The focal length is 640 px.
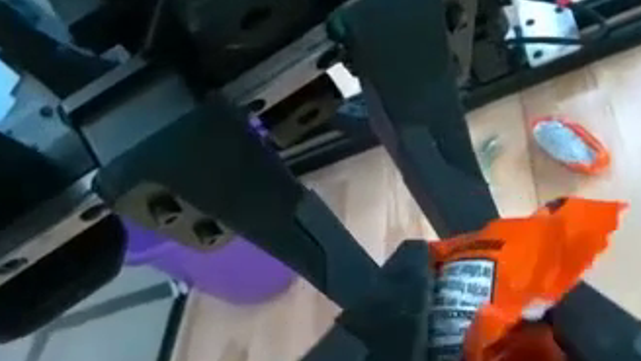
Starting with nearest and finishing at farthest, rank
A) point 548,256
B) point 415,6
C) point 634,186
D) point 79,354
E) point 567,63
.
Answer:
point 548,256 < point 415,6 < point 634,186 < point 567,63 < point 79,354

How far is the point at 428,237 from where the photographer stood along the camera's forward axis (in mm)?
534

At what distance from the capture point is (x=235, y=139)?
121 millimetres

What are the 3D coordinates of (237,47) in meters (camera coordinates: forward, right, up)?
(0.131, -0.016, 0.027)

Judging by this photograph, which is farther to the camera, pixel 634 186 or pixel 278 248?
pixel 634 186

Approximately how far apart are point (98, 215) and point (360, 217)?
46.2 cm

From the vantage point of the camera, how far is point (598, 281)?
1.364ft

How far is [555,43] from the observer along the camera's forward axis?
21.89 inches

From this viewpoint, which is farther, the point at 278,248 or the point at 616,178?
the point at 616,178

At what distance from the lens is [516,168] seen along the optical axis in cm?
52.4

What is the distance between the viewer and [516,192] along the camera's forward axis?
0.508 m

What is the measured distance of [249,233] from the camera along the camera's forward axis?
12.6cm

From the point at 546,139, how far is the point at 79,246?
16.24 inches

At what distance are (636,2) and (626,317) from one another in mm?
570

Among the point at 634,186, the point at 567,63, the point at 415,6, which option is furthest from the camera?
the point at 567,63

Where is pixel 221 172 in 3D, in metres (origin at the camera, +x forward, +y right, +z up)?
(0.122, -0.018, 0.002)

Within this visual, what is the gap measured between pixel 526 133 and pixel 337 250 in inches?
18.04

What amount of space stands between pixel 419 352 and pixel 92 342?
93.97 inches

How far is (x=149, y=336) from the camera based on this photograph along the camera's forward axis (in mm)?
2099

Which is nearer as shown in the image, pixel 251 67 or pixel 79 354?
pixel 251 67

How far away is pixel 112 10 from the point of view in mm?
124

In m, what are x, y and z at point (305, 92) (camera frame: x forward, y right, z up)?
(0.165, -0.003, 0.023)
